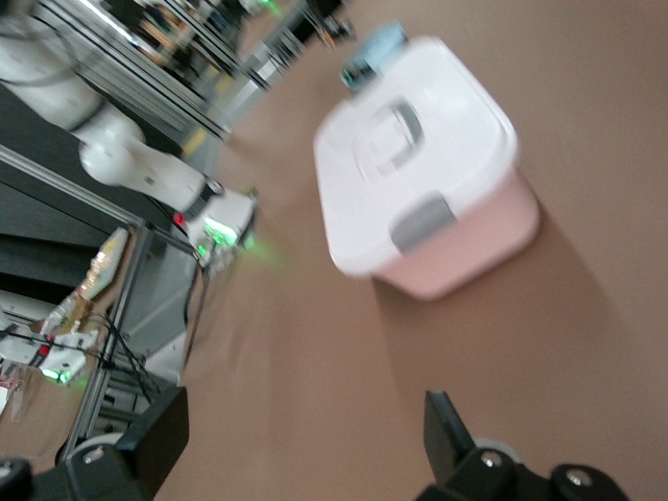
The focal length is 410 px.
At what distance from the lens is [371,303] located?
61.2 centimetres

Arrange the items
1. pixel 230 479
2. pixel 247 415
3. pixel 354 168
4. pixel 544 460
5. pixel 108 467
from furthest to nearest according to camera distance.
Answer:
pixel 247 415
pixel 230 479
pixel 354 168
pixel 544 460
pixel 108 467

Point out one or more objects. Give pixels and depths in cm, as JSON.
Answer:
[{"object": "box", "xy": [418, 197], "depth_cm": 41.8}]

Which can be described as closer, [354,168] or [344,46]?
[354,168]

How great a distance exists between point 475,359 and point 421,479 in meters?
0.143

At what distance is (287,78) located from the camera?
138.8 cm

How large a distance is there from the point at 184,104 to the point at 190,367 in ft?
3.433

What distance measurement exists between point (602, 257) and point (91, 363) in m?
1.546

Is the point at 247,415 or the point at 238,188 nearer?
the point at 247,415

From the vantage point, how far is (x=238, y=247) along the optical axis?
40.06 inches

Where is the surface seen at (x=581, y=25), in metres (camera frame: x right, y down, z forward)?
(0.356, -0.329, 0.580)

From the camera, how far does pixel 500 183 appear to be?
373 mm

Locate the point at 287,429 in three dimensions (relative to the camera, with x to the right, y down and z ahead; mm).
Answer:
(-74, 267, 606)

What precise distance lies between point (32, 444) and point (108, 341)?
42.9 centimetres

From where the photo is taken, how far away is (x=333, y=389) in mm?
581

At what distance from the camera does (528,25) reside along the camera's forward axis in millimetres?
659

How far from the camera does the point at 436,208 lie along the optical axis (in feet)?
1.294

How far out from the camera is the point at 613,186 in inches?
17.36
